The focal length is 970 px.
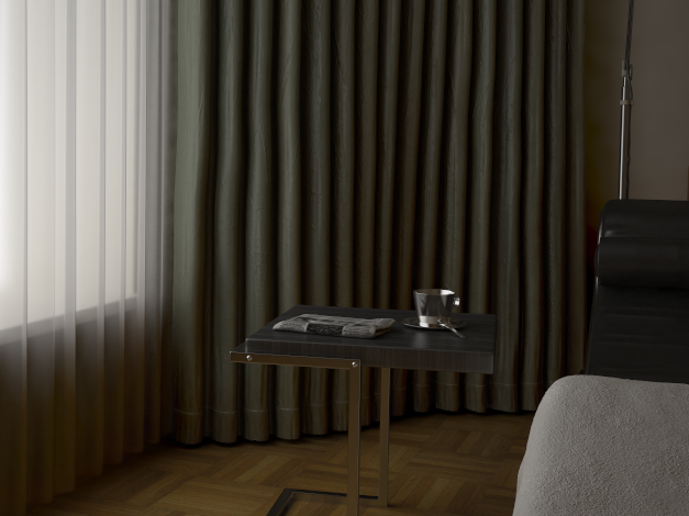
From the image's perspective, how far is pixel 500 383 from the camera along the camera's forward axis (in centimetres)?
349

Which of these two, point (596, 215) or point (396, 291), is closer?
point (396, 291)

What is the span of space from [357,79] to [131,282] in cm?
100

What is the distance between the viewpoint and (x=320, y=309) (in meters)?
2.48

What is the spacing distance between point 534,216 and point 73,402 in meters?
1.76

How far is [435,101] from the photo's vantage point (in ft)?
10.8

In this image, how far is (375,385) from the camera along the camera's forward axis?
330 centimetres

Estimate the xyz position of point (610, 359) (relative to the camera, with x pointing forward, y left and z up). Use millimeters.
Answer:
(2454, -657, -250)

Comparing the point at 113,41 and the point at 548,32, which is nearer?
the point at 113,41

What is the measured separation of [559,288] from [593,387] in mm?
1808

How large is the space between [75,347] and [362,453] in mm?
991

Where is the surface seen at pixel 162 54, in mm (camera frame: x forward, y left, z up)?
(2807, 537, 600)

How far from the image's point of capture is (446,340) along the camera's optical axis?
6.86 feet

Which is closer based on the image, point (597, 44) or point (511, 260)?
point (511, 260)

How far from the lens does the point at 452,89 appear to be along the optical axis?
3.35 m

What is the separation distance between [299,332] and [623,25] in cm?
218

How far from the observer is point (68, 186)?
241 centimetres

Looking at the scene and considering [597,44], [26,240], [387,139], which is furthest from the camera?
[597,44]

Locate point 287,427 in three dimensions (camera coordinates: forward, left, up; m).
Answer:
(3.06, 0.18, -0.53)

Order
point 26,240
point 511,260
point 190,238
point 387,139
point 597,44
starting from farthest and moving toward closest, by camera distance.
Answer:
point 597,44, point 511,260, point 387,139, point 190,238, point 26,240

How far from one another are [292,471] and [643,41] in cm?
208

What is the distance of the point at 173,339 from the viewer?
9.87 feet

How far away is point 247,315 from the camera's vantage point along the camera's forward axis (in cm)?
303
